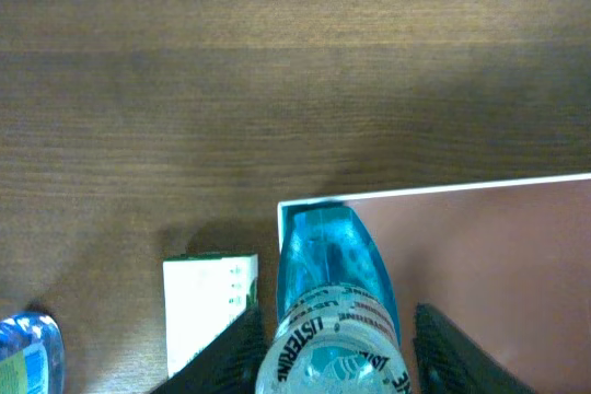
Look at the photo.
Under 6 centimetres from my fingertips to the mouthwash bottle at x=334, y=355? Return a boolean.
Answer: true
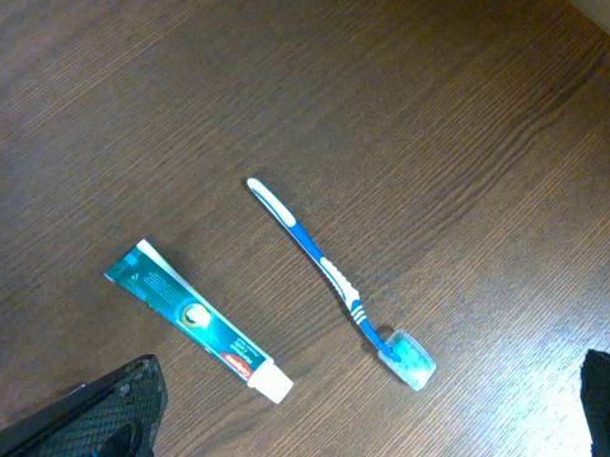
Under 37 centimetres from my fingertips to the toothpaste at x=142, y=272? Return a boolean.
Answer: true
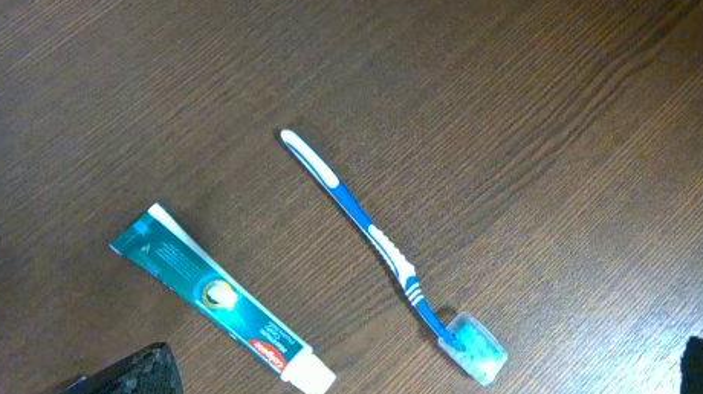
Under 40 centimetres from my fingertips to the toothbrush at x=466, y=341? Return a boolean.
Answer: true
